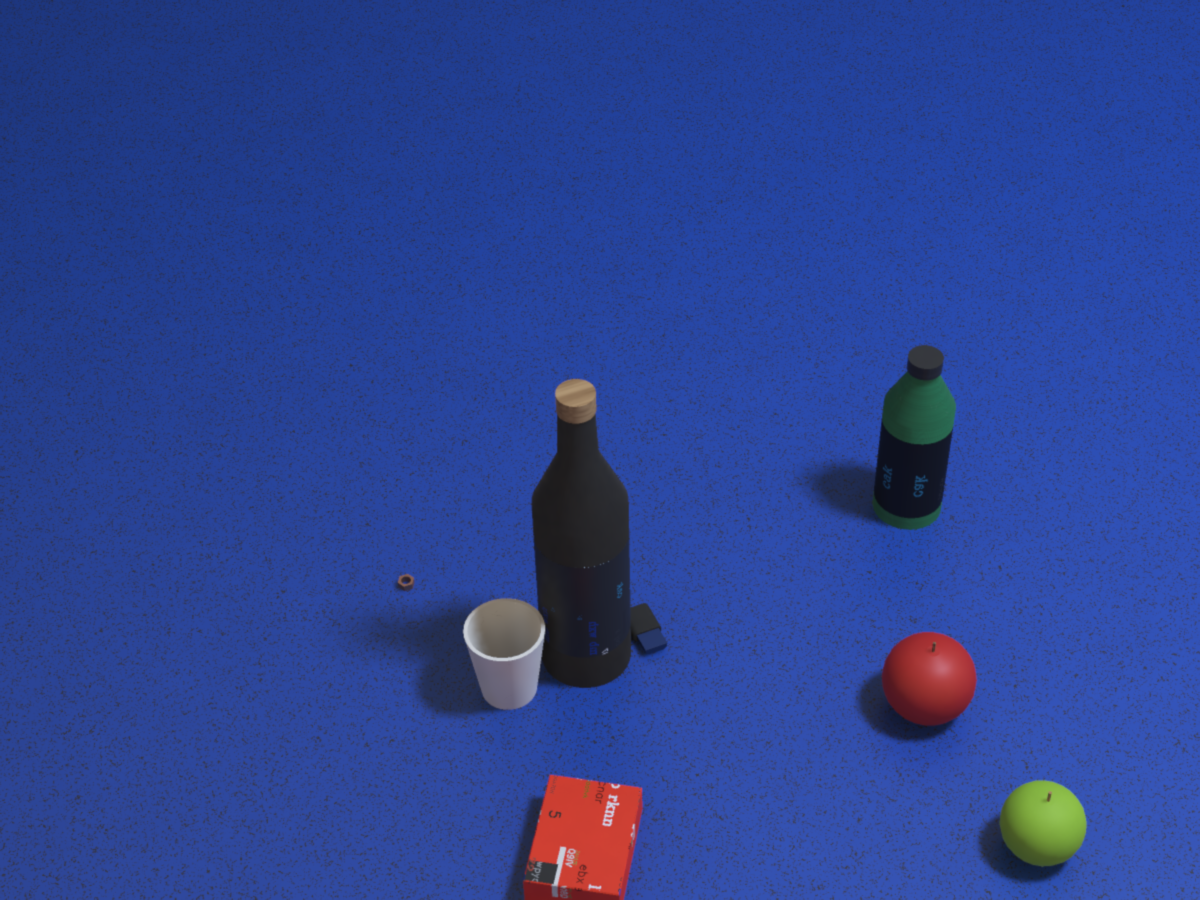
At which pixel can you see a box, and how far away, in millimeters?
(583, 841), 1484 millimeters

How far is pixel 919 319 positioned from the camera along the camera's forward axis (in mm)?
1947

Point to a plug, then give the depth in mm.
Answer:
[646, 629], 1655 mm

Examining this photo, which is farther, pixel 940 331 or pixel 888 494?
pixel 940 331

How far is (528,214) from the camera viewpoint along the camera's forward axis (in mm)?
2080

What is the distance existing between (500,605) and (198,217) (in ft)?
2.324

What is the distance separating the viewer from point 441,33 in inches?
91.79

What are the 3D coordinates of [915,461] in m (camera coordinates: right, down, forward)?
(0.272, 0.010, 1.685)

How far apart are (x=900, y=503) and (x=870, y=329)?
0.888 feet

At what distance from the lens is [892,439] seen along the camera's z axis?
168.1 cm

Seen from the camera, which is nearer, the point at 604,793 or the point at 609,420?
the point at 604,793

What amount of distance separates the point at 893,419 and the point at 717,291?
0.369 meters

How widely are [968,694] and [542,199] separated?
2.610 feet

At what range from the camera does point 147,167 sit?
7.067 feet

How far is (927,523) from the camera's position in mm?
1746

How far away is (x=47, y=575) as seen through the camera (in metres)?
1.729

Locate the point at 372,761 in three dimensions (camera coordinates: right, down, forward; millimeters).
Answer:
(-184, 251, 1578)

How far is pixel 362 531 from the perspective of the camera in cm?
175.8

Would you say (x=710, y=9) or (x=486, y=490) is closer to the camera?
(x=486, y=490)
